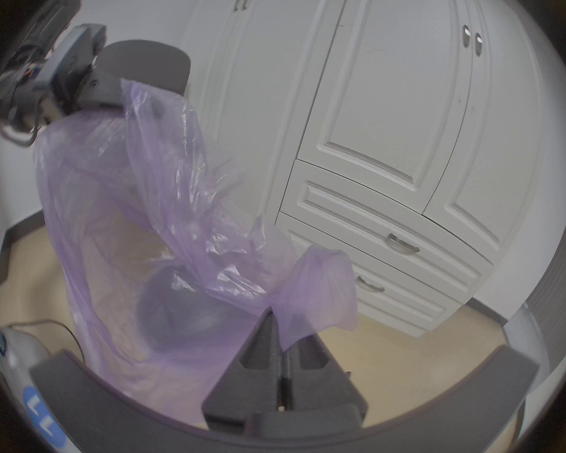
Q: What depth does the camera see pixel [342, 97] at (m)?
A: Approximately 0.334 m
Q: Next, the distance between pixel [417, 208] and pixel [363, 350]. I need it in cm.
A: Approximately 49.6 cm
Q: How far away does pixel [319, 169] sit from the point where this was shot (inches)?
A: Approximately 17.2 in
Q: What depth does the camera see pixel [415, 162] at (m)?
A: Approximately 0.322 m
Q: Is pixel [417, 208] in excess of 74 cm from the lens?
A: No
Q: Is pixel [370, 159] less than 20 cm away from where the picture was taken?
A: No
